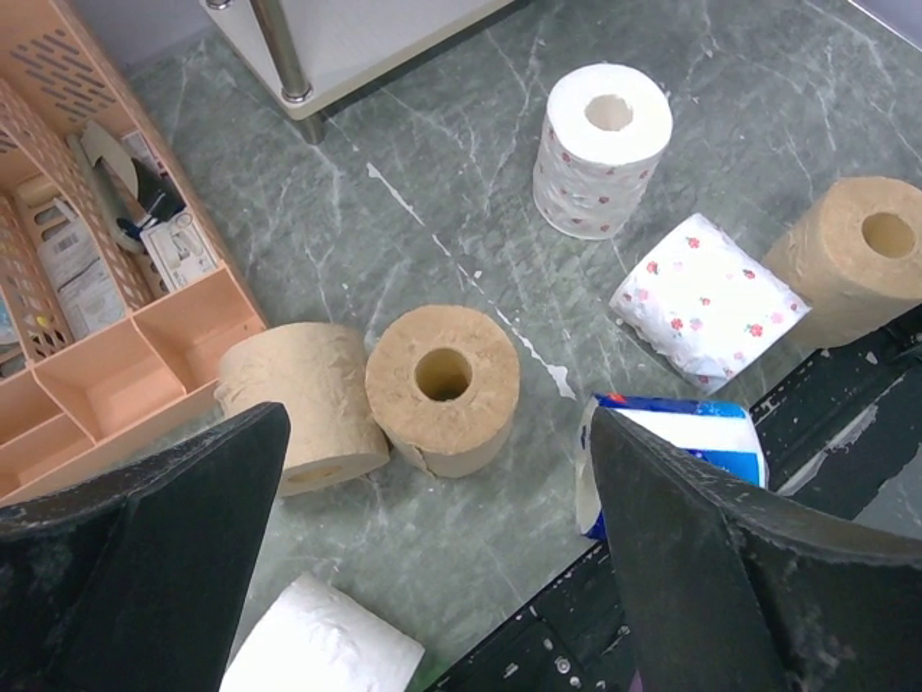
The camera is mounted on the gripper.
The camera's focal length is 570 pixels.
If the arm must grab whichever item is horizontally nearer the left edge of the image, which does it take, the white roll located at (699, 299) or the tan roll located at (442, 366)?
A. the white roll
B. the tan roll
B.
Would a person facing the camera need to reach to their left to get the white roll located at (699, 299)?
A. no
B. yes
B.
Which horizontal direction in the image must a gripper holding the printed roll located at (607, 130) go to deliver it to the tan roll located at (442, 366), left or right?
A. right
B. left
B.
